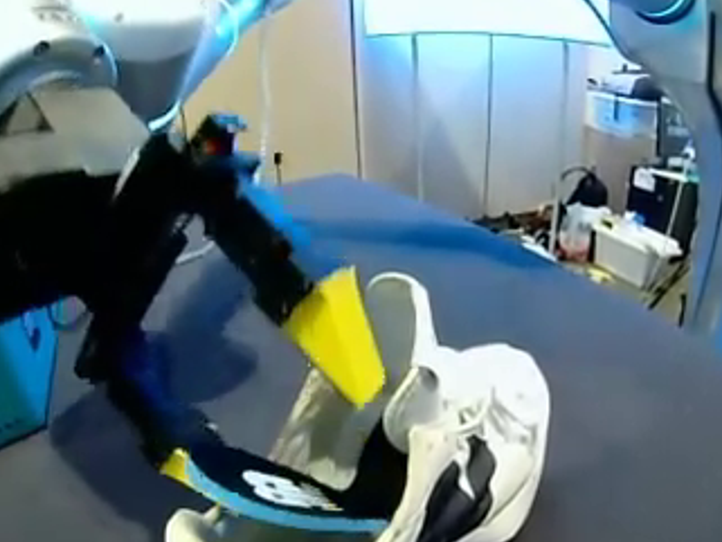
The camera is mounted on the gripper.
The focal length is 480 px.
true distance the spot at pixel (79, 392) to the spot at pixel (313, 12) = 206.2 cm
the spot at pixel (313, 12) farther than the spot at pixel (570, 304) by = 149.8 cm
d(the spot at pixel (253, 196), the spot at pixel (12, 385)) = 36.1 cm
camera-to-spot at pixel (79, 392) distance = 43.0 cm
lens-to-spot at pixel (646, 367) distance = 38.4 cm
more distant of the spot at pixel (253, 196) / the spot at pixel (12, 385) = the spot at pixel (12, 385)
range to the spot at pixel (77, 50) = 17.4 cm
